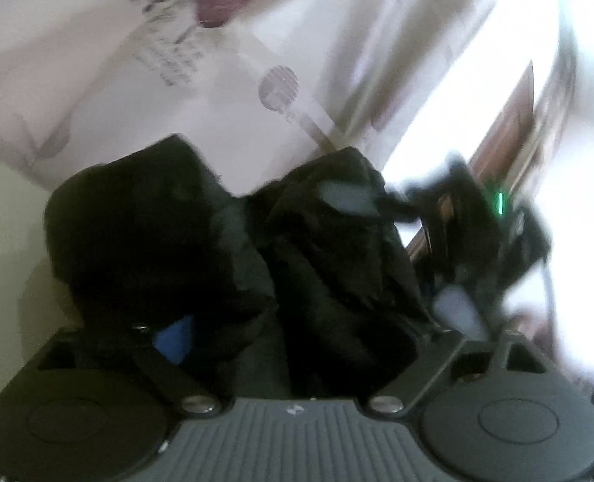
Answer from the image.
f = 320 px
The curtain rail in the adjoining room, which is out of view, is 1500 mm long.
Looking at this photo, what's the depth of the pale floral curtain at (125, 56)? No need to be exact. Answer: 28 cm
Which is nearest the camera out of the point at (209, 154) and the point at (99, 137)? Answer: The point at (99, 137)
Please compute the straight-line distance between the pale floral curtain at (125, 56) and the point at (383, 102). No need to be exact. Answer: 46 cm
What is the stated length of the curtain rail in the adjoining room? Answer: The curtain rail is stated to be 1500 mm long.
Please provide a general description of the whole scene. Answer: A dark gripper is visible along the bottom edge of the photo, with crumpled black fabric directly in front of it. Behind the fabric is a pale, printed cloth-like surface, and a blurred black object with a small green light appears on the right. A reddish-brown strip and a bright white area can also be seen on the right side of the background.
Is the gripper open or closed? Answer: The gripper is open.
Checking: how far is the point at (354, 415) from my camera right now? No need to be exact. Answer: 6 cm
